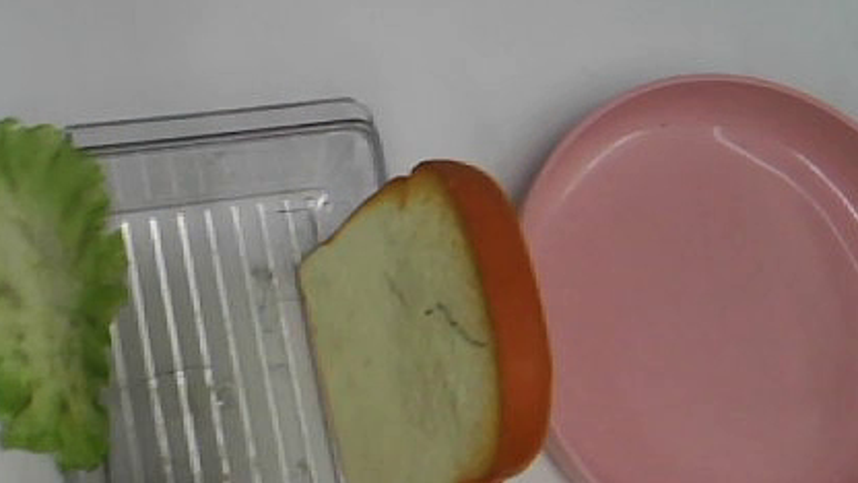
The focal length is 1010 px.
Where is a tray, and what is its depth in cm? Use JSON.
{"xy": [227, 195], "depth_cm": 41.3}
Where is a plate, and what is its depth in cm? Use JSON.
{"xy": [741, 252], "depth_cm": 45.0}
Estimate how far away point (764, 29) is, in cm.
48.6
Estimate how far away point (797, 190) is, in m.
0.46
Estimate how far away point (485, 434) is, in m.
0.29
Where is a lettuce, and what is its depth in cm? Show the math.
Position in the image: (25, 263)
Opposite edges: (26, 126), (26, 448)
Span in the image = 448 − 126 = 322 px
True span ≈ 10.5 cm
Distance from the camera = focal length × true span / span in the image = 1010 × 10.5 / 322 = 32.9 cm
